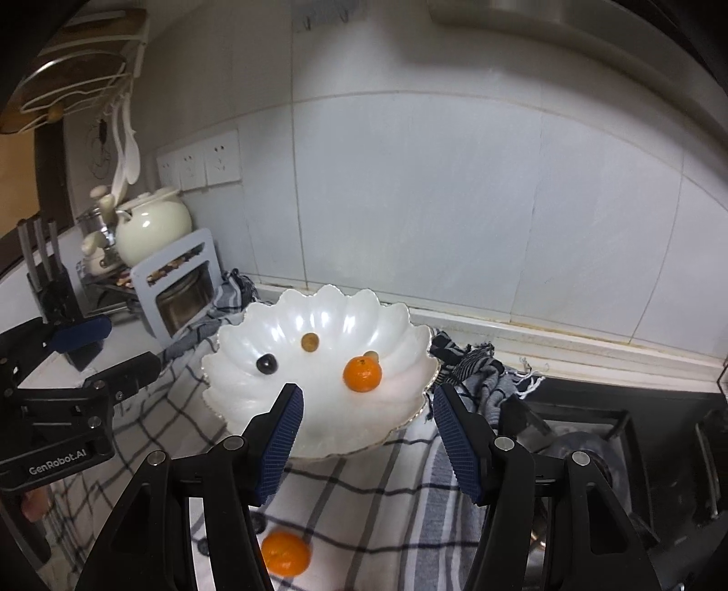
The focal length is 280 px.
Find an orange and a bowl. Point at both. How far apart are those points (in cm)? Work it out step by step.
Orange: at (362, 372), depth ≈ 33.0 cm
Bowl: at (345, 421), depth ≈ 30.8 cm
Difference in the image plane ≈ 5.8 cm
Depth difference = 33.0 - 30.8 = 2.2 cm
Total distance = √(difference in the image plane² + depth difference²) = √(5.8² + 2.2²) = 6.2 cm
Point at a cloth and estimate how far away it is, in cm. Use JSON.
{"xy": [385, 518], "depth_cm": 21.4}
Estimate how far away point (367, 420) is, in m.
0.307
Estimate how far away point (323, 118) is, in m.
0.313
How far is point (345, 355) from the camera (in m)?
0.399
